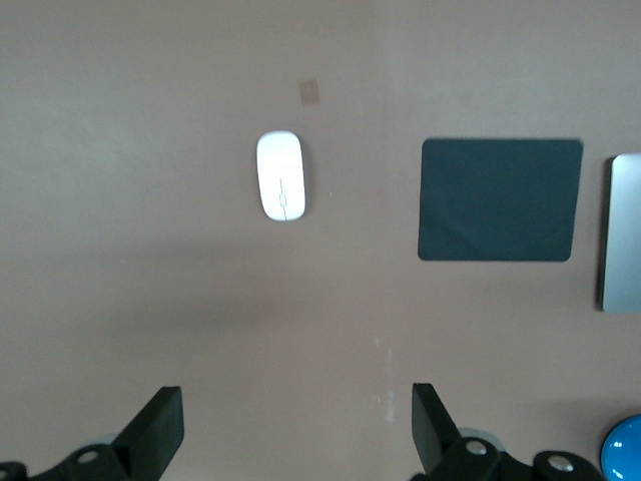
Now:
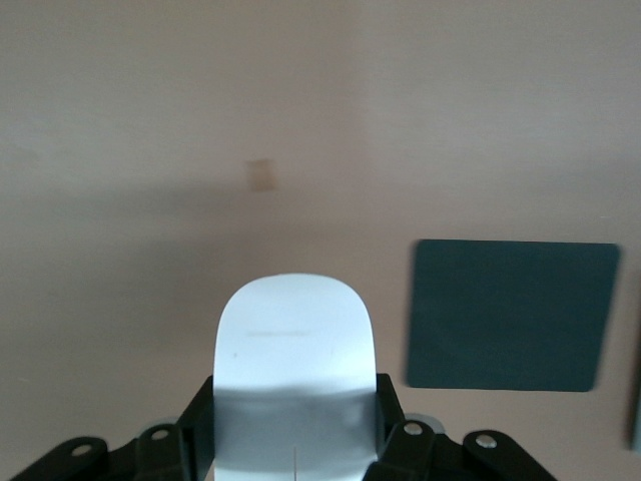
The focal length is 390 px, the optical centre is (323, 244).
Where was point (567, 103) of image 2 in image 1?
[534, 29]
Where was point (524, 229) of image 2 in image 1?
[507, 128]
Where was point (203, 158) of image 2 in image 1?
[266, 79]
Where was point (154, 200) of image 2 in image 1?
[228, 113]
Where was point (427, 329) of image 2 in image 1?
[436, 211]
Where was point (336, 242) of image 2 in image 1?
[365, 141]
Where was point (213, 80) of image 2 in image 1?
[275, 20]
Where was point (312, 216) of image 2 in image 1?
[347, 122]
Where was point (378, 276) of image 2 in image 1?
[397, 168]
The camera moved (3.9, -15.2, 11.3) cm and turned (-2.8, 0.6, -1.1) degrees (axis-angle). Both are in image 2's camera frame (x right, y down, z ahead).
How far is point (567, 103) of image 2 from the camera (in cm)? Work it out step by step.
Match in image 1: (534, 29)
Lens distortion: small
With the camera's turn undone = (534, 29) rotated by (2.8, -0.6, 1.1) degrees = (539, 9)
Disparity in y = 9 - 103 = -94 px
Pixels from centre = 9 - 244 = -235 px
Depth = (focal length * move down - pixels from centre * move ahead) / disparity = (390 * (-15.2) - (-235) * 11.3) / (-94) = (-5928 - (-2655.5)) / (-94) = -3272.5 / (-94) = 34.8 cm
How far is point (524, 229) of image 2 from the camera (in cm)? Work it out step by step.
Match in image 1: (507, 128)
Lens distortion: small
With the camera's turn undone = (507, 128) rotated by (2.8, -0.6, 1.1) degrees = (507, 111)
Disparity in y = 111 - 229 = -118 px
Pixels from centre = 111 - 244 = -133 px
Depth = (focal length * move down - pixels from centre * move ahead) / disparity = (390 * (-15.2) - (-133) * 11.3) / (-118) = (-5928 - (-1502.9)) / (-118) = -4425.1 / (-118) = 37.5 cm
